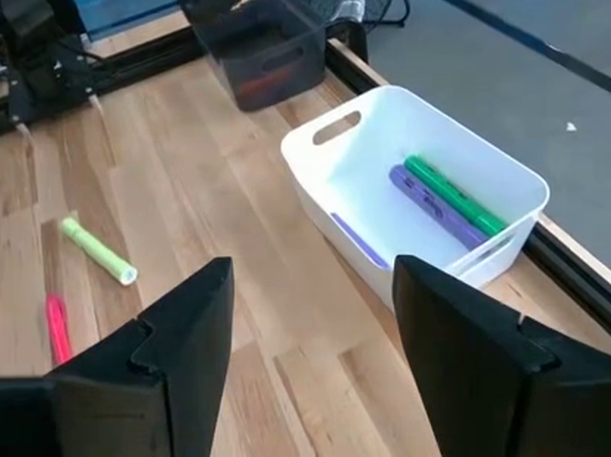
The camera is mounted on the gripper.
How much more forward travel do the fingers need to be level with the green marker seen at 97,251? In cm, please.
32.7 centimetres.
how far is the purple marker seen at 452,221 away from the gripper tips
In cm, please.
34.1 centimetres.
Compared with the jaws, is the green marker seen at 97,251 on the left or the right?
Left.
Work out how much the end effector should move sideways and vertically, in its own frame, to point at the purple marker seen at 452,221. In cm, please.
14.6 centimetres to the right and 11.5 centimetres down.
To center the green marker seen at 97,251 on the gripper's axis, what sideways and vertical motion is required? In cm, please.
18.9 centimetres to the left and 16.6 centimetres down.
